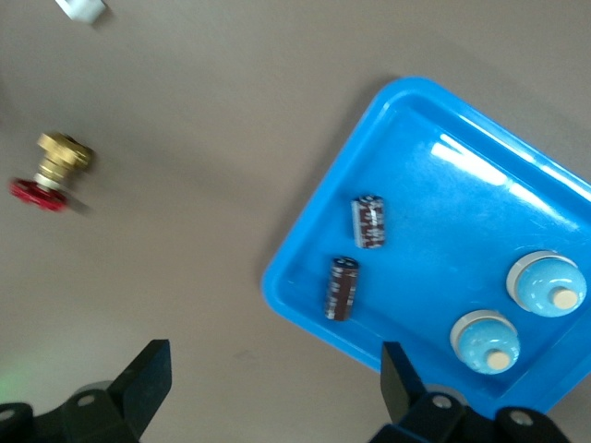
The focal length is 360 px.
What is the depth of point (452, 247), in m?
0.364
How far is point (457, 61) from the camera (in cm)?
31.9
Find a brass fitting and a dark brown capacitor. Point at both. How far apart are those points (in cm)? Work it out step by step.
Brass fitting: at (66, 156), depth: about 35.3 cm
Dark brown capacitor: at (345, 268), depth: about 35.4 cm
Offset across the image: about 29.9 cm
Depth offset = 35.4 - 35.3 = 0.1 cm
Straight-line distance = sqrt(offset across the image^2 + depth offset^2) = sqrt(29.9^2 + 0.1^2) = 29.9 cm
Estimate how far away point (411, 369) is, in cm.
12.3
